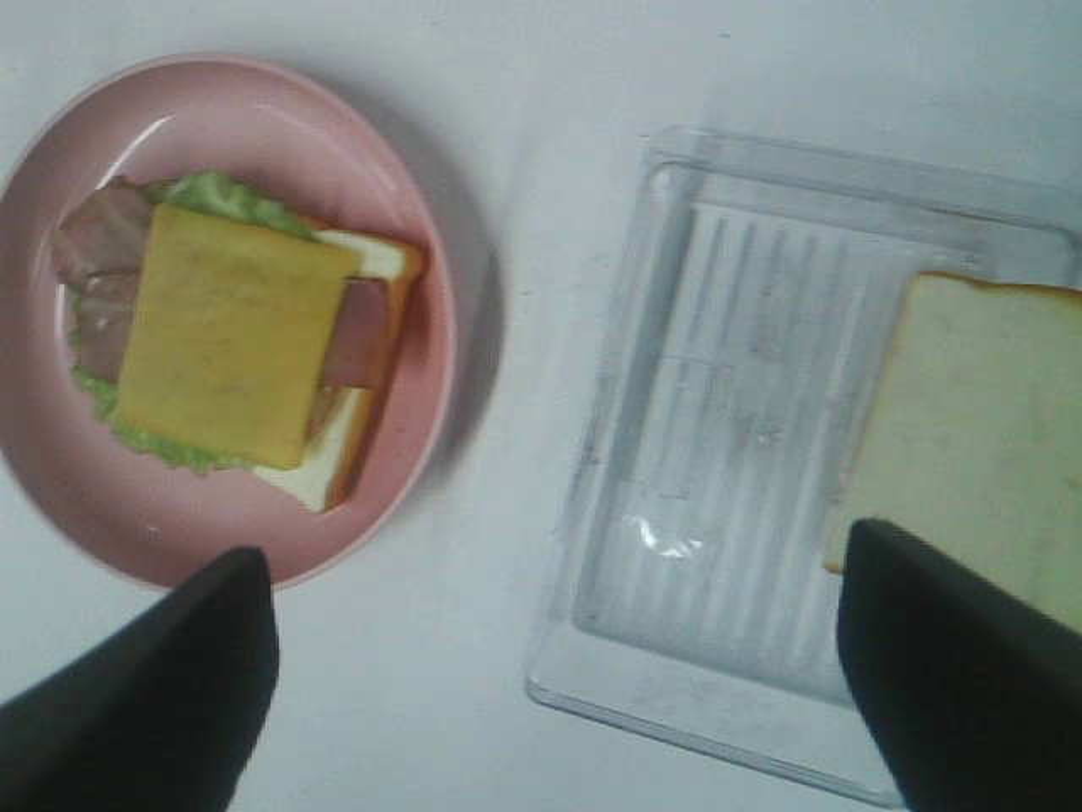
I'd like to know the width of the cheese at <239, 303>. 76 millimeters
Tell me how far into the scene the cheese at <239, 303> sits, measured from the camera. 319 millimeters
